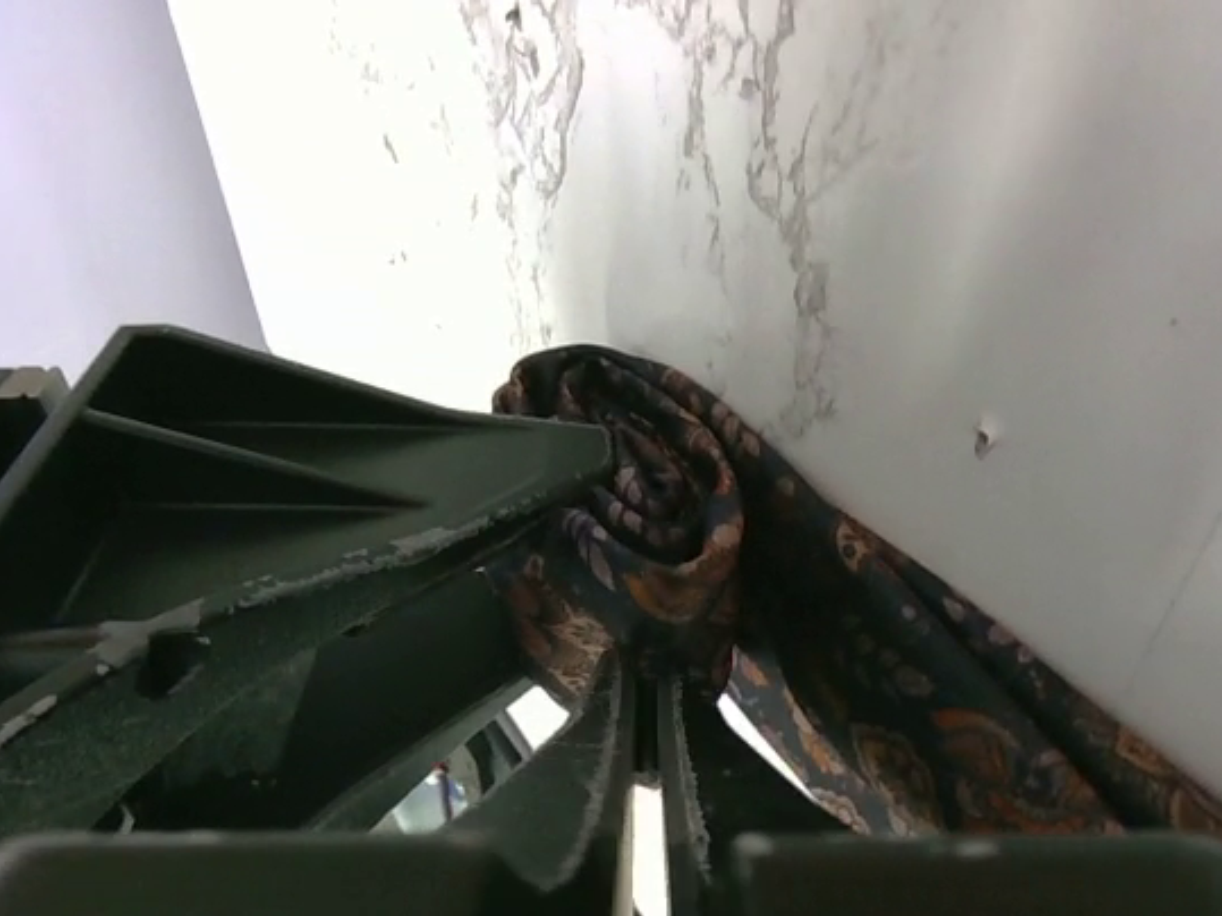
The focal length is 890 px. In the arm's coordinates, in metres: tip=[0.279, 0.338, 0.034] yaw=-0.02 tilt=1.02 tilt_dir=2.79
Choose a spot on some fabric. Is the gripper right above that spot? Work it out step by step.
Fabric: pixel (917, 715)
Spot straight below the gripper: (739, 630)
Error right in the image ≈ 0.040 m
Error up in the image ≈ 0.011 m (as if seen from straight overhead; perspective puts the point's pixel below the landing spot)
Image right, in the arm's axes = (cos(yaw), sin(yaw)) = (cos(-0.02), sin(-0.02)) = (1.000, -0.020)
Image up, in the arm's axes = (-sin(yaw), cos(yaw)) = (0.020, 1.000)
Move = error right · image right + error up · image up = 0.040 · (1.000, -0.020) + 0.011 · (0.020, 1.000) = (0.040, 0.010) m
Target = tip + move = (0.279, 0.338) + (0.040, 0.010) = (0.319, 0.348) m
Length of the move = √(0.040² + 0.010²) = 0.041 m
Lined up (within 0.02 m)? 0.041 ≥ 0.02, so no
